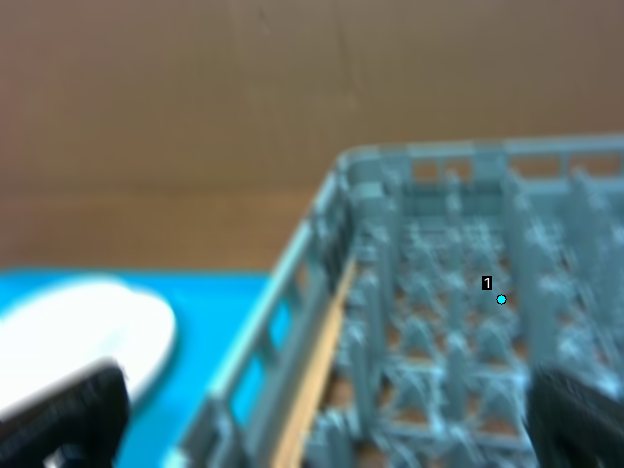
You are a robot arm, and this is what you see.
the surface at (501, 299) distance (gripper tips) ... 30.5 centimeters
